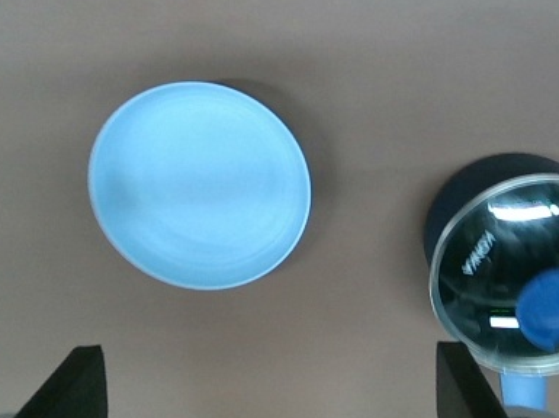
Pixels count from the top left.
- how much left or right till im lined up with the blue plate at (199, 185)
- Left: 3.4 inches
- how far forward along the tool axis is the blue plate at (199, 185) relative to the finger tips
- 14.0 inches
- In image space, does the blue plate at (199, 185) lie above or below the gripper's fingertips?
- Above
